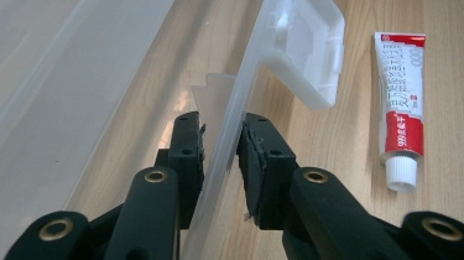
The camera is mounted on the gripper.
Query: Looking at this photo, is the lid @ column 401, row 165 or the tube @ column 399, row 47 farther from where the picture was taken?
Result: the tube
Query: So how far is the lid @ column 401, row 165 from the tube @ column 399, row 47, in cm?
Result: approx. 10 centimeters
